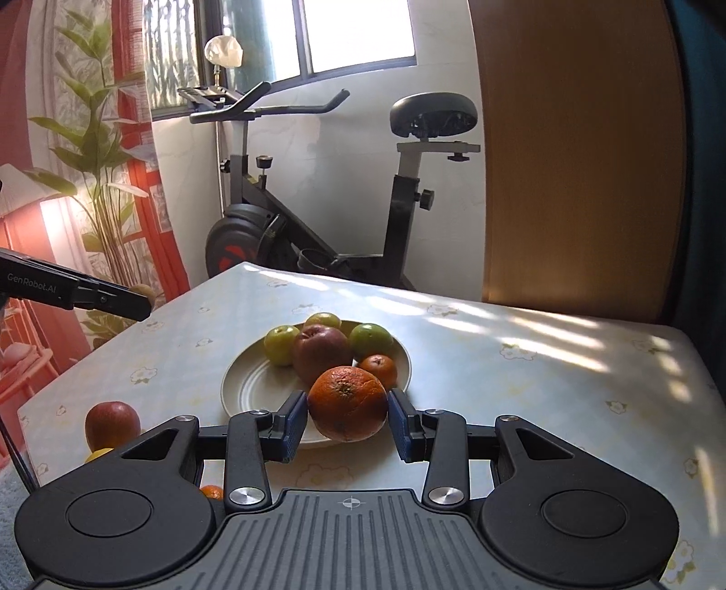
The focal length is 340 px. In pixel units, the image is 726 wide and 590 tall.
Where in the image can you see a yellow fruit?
(98, 454)

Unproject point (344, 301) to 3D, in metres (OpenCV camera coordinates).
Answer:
(-0.007, -0.026, 0.533)

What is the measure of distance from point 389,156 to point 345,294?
0.733 meters

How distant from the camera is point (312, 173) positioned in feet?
4.031

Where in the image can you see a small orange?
(211, 493)

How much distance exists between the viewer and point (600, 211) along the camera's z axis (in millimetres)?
360

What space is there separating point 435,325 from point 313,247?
67.4cm

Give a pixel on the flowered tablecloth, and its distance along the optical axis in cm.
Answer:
(545,386), 31.1 cm

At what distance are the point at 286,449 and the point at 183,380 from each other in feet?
1.162

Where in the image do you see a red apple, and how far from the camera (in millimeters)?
(112, 425), 260 millimeters

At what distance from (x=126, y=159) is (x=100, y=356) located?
592 millimetres

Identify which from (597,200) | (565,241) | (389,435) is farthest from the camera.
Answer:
(565,241)

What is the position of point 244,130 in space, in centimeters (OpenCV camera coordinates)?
(-33.7, -60.4, 94.2)

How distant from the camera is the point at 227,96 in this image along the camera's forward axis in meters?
0.946

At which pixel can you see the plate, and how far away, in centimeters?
(254, 386), 36.4 centimeters

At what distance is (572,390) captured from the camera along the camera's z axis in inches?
11.62

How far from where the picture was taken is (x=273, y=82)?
1.201m

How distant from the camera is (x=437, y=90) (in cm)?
86.5

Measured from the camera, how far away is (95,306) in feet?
0.585

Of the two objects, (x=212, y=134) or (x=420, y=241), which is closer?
(x=420, y=241)

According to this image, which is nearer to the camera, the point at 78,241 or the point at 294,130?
the point at 78,241

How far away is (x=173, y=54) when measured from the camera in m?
1.060
